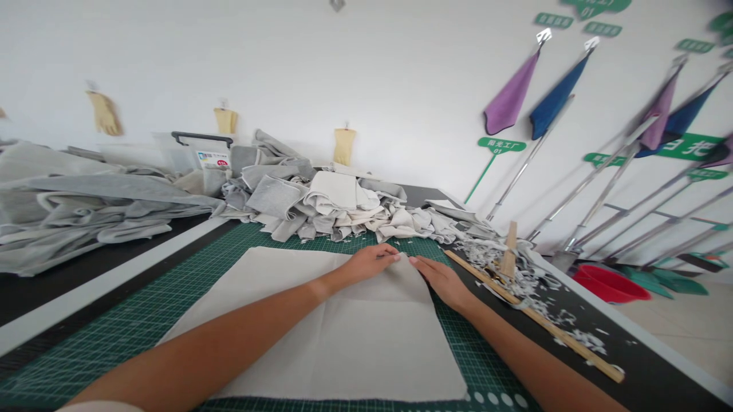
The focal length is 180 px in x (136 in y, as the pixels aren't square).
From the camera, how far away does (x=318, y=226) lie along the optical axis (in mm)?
527

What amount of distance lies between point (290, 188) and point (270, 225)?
158mm

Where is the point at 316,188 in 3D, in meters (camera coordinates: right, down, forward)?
(-0.142, -0.065, 0.537)

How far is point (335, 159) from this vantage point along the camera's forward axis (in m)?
1.191

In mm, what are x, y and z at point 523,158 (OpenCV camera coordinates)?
(1121, -432, 1226)

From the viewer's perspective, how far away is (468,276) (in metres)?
0.446

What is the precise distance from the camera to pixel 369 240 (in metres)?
0.532

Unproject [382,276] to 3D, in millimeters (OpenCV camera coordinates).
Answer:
(44, 214, 395)

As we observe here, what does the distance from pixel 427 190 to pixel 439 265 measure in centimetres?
97.6

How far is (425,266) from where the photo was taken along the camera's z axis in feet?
1.166

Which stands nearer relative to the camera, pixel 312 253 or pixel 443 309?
pixel 443 309

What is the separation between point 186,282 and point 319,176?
0.460 m

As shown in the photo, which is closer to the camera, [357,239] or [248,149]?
[357,239]

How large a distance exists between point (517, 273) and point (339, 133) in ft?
3.891

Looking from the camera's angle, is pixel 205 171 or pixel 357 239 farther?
pixel 205 171

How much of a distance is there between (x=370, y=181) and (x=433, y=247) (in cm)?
37.3

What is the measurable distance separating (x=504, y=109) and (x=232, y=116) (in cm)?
162.1

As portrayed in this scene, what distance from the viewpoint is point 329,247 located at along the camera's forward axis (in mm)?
477

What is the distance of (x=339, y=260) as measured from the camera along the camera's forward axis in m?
0.425

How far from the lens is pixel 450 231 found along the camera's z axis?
593 mm

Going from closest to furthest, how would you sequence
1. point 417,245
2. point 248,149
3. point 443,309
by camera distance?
point 443,309 → point 417,245 → point 248,149

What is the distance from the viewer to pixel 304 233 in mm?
500

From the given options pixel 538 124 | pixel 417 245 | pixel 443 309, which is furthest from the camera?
pixel 538 124
